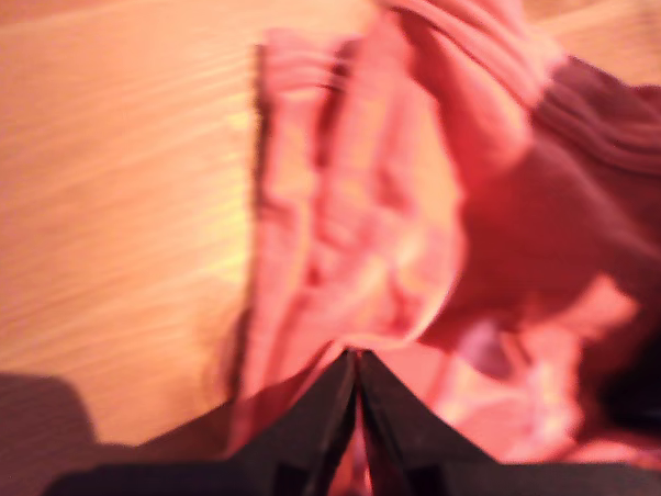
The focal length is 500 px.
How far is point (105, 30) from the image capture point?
0.155 metres

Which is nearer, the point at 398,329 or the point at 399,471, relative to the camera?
the point at 399,471

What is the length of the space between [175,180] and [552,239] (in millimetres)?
115

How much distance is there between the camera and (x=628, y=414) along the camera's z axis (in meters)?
0.148

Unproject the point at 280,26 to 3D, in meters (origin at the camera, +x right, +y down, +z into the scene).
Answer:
(-0.016, -0.074, 0.168)

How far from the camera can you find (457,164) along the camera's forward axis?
0.157 meters

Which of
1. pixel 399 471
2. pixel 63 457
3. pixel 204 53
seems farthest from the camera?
pixel 204 53

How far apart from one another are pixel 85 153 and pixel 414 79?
0.101 meters

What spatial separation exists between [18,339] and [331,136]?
0.337ft

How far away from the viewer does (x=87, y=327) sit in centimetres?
13.5

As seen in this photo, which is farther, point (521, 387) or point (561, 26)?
point (561, 26)

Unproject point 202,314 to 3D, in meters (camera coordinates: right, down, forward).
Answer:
(-0.036, 0.019, 0.142)

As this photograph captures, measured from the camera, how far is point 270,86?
0.159 metres

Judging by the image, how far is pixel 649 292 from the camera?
5.85 inches

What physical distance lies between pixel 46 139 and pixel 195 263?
0.178ft

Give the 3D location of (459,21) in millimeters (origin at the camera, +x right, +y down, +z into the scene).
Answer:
(41, -72, 159)

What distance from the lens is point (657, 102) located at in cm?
16.7

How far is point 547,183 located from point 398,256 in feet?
0.168

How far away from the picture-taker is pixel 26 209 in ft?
0.456

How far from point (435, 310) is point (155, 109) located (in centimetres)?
10.3

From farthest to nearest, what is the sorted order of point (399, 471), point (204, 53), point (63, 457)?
point (204, 53), point (63, 457), point (399, 471)

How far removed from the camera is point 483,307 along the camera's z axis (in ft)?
0.488

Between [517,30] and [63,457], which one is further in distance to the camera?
[517,30]
